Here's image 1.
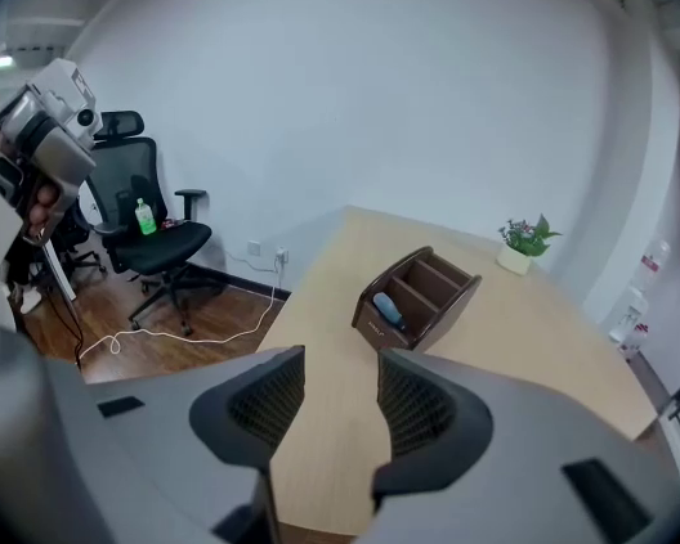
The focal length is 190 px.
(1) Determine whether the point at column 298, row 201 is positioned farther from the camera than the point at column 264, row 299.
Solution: No.
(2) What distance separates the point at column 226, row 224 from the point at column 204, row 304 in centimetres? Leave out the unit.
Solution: 54.9
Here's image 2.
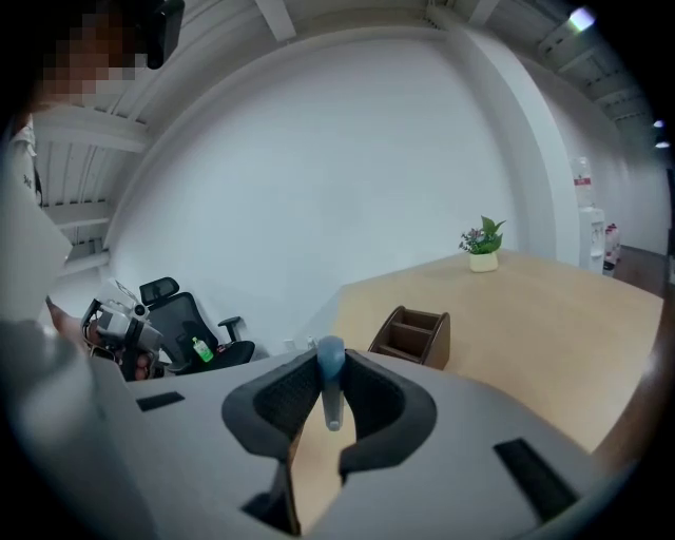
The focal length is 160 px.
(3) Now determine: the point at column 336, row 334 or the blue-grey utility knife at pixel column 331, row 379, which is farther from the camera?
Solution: point at column 336, row 334
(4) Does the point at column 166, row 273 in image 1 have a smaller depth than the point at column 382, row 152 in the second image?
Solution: No.
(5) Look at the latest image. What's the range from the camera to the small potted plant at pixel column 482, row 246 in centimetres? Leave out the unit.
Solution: 48.4
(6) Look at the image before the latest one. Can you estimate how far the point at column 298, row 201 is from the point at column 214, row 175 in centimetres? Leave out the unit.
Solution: 53.4
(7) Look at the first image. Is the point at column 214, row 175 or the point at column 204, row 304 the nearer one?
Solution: point at column 214, row 175
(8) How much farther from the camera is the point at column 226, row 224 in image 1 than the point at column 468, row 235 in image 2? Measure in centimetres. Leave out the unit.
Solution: 54.0
